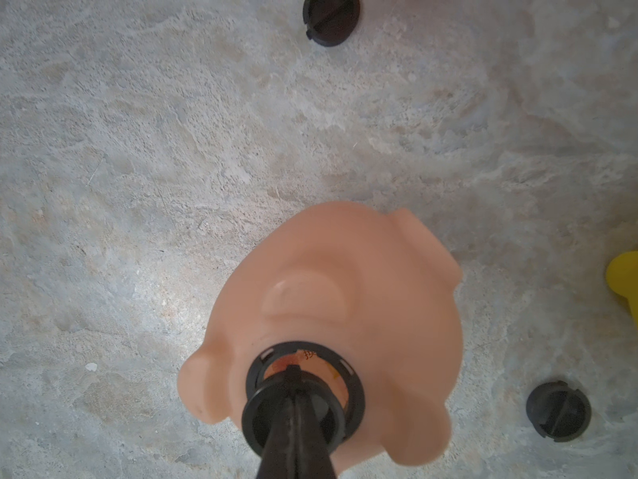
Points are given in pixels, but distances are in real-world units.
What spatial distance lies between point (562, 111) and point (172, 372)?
12.49 inches

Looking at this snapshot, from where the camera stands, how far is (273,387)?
8.3cm

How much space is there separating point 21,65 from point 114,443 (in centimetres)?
27.3

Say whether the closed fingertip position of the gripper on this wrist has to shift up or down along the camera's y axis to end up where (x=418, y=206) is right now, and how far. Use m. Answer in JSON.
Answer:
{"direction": "up", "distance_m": 0.076}

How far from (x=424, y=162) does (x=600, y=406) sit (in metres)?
0.20

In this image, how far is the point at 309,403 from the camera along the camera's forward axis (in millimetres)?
85

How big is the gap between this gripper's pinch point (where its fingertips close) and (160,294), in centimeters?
14.6

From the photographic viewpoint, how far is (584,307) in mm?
199

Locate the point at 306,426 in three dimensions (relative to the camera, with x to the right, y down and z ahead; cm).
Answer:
(-0.4, 5.0, 7.4)

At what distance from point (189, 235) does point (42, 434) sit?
193 millimetres

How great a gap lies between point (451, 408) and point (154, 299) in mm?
228

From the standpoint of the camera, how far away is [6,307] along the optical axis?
7.18 inches

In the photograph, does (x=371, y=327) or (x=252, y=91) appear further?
(x=252, y=91)

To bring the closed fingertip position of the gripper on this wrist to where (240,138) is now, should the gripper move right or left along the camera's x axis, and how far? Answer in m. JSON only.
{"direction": "left", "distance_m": 0.048}

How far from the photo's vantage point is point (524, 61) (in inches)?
7.67

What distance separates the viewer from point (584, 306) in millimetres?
199

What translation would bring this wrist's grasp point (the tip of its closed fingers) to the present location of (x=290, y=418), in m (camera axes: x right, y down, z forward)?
(0.000, -0.005, -0.014)

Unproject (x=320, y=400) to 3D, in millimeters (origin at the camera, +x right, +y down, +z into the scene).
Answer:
(0, 48, 85)

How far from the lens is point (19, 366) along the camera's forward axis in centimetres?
18.3

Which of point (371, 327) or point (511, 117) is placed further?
point (511, 117)

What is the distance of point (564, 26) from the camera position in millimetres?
195

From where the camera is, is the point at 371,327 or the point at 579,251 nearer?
the point at 371,327

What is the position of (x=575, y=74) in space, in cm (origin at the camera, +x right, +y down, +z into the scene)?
(16.3, -9.8, 19.6)

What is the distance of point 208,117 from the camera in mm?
188

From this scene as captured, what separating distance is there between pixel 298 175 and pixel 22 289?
226 mm
